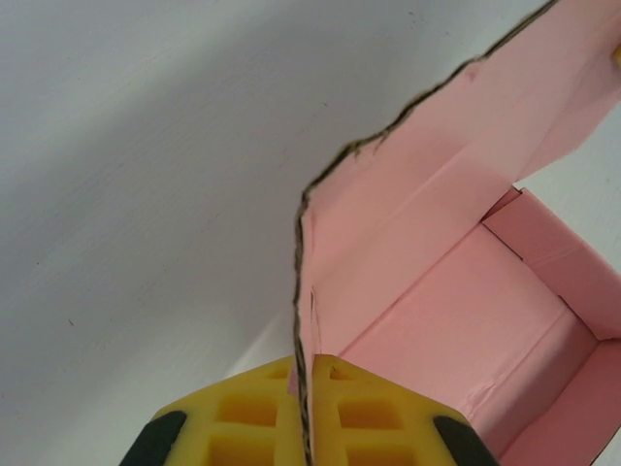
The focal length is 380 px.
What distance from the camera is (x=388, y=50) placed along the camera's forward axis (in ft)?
0.875

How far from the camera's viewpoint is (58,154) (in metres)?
0.211

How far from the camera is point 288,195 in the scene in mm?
225

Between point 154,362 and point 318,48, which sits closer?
point 154,362

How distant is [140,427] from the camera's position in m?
0.180

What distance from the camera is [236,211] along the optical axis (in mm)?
218

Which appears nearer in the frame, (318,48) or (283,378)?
(283,378)

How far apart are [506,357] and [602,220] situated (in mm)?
125

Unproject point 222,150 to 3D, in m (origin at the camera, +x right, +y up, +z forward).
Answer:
(-0.050, 0.049, 0.227)

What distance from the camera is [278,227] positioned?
0.717 feet

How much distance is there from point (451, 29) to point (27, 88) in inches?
11.26

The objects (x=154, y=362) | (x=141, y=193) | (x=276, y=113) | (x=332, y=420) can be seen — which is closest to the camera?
(x=332, y=420)

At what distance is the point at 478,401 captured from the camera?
202 mm

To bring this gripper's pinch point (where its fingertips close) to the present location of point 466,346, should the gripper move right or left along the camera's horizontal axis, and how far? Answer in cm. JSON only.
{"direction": "right", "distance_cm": 8.6}

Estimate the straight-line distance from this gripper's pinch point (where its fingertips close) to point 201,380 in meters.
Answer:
0.118

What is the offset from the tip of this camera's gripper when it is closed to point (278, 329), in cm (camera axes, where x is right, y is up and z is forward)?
(-1.7, -1.7, 10.9)

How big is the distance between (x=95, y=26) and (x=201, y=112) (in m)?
0.089

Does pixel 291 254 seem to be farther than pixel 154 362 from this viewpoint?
Yes

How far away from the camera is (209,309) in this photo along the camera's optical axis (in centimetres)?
20.0

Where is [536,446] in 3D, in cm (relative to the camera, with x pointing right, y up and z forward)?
(11.6, -10.8, 19.0)

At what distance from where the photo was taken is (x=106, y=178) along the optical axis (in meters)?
0.212

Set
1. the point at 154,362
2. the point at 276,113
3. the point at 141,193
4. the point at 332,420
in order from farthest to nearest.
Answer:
the point at 276,113 → the point at 141,193 → the point at 154,362 → the point at 332,420

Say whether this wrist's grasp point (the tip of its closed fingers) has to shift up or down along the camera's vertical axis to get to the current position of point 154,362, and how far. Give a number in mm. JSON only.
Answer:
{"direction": "down", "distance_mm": 30}

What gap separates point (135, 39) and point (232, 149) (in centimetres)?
9.8

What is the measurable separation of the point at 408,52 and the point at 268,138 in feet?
0.408

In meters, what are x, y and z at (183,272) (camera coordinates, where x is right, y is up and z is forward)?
(-0.066, -0.021, 0.204)
